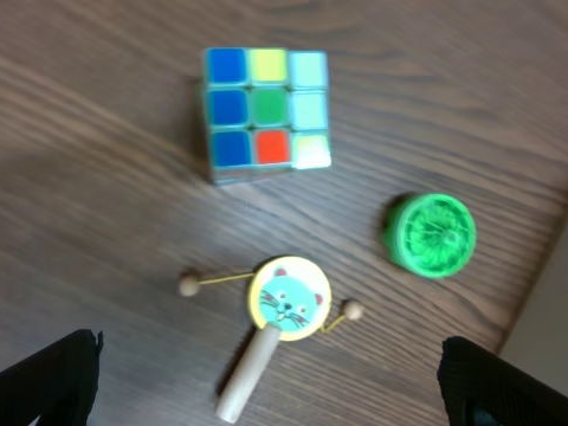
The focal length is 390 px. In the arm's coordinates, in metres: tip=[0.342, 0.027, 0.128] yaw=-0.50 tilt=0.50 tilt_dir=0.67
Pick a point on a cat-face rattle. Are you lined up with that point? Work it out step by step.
Cat-face rattle: pixel (290, 290)
Where the gripper would land: (222, 270)
Gap right in the picture ≈ 0.039 m
Gap up in the picture ≈ -0.012 m
Picture right, in the arm's axes = (cos(yaw), sin(yaw)) = (cos(-0.50), sin(-0.50)) = (0.878, -0.479)
Picture up, in the arm's axes = (-sin(yaw), cos(yaw)) = (0.479, 0.878)
Move = gap right · picture right + gap up · picture up = 0.039 · (0.878, -0.479) + (-0.012) · (0.479, 0.878) = (0.028, -0.029) m
New position = tip + move = (0.342, 0.027) + (0.028, -0.029) = (0.370, -0.002) m
Distance to move = √(0.028² + (-0.029)²) = 0.040 m
Lined up (within 0.02 m)? 0.040 ≥ 0.02, so no
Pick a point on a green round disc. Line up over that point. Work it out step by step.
Green round disc: pixel (430, 237)
Where the gripper would land: (222, 270)
Gap right in the picture ≈ 0.122 m
Gap up in the picture ≈ 0.021 m
Picture right, in the arm's axes = (cos(yaw), sin(yaw)) = (cos(-0.50), sin(-0.50)) = (0.878, -0.479)
Picture up, in the arm's axes = (-sin(yaw), cos(yaw)) = (0.479, 0.878)
Move = gap right · picture right + gap up · picture up = 0.122 · (0.878, -0.479) + 0.021 · (0.479, 0.878) = (0.117, -0.040) m
New position = tip + move = (0.342, 0.027) + (0.117, -0.040) = (0.459, -0.013) m
Distance to move = √(0.117² + (-0.040)²) = 0.124 m
Lined up to begin with (within 0.02 m)? 0.124 ≥ 0.02, so no
